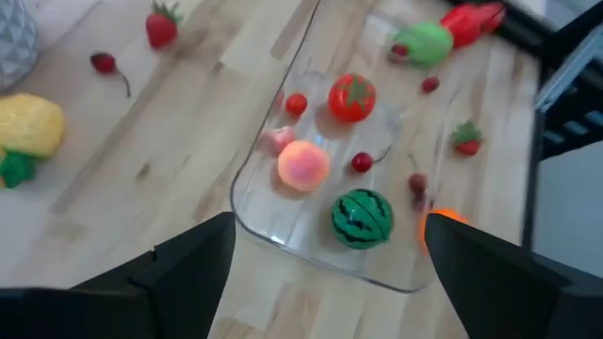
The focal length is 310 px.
(1) From the camera's view, is it false that the tomato at pixel [352, 95] is to the left of the gripper? Answer in JSON.
Solution: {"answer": "yes"}
(2) Would moving the yellow fruit at pixel [32, 119] rightward in the camera view bring it horizontally closer to the tomato at pixel [352, 95]? Answer in JSON.
Solution: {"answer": "yes"}
(3) A vertical line starts at the photo's centre and slides sideways. To reach a side edge without ever crossing the yellow fruit at pixel [32, 119], which way should it slide, right or left? Answer in JSON.
Solution: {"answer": "right"}
